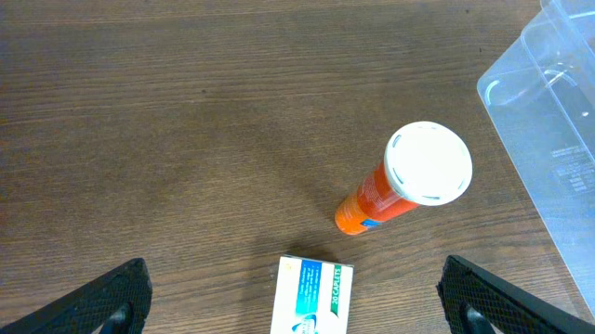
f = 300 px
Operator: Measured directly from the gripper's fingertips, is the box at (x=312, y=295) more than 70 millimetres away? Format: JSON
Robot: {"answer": true}
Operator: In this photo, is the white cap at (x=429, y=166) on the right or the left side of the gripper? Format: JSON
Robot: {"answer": "right"}
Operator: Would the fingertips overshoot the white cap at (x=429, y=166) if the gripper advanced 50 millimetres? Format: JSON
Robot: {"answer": true}
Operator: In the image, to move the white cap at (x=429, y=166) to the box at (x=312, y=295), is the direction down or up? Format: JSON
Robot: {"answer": "down"}
